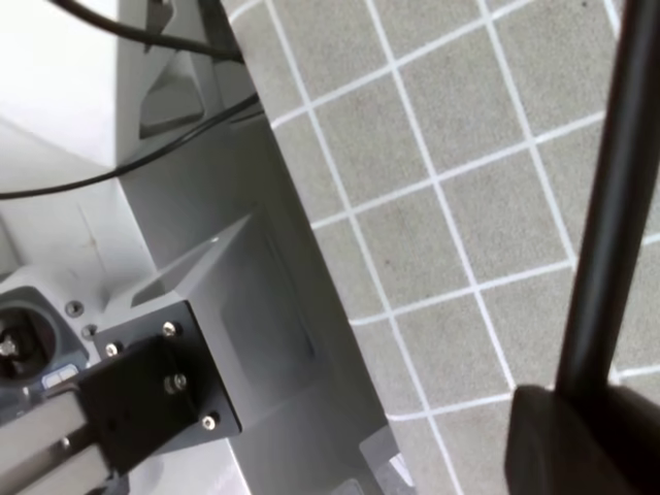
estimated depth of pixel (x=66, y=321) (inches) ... 16.2
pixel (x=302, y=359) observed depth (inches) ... 19.8
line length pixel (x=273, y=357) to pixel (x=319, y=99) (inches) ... 8.1
